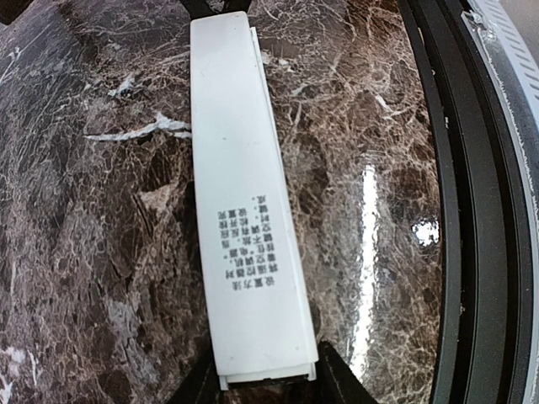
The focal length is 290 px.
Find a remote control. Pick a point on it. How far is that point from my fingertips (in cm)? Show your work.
Where the fingertips would meet: pixel (269, 356), depth ≈ 9.2 cm
Remote control: pixel (248, 211), depth ≈ 8.8 cm
Ahead = object depth − fingertip depth = 8.8 − 9.2 = -0.4 cm
Right of the fingertips ≈ -0.7 cm
Down from the fingertips ≈ -5.1 cm
Straight-line distance = √(ahead² + right² + down²) = √((-0.4)² + (-0.7)² + (-5.1)²) = 5.2 cm
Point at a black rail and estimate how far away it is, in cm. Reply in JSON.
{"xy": [472, 211], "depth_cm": 11.0}
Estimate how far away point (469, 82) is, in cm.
13.6
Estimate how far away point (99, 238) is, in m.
0.115
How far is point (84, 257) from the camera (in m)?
0.113
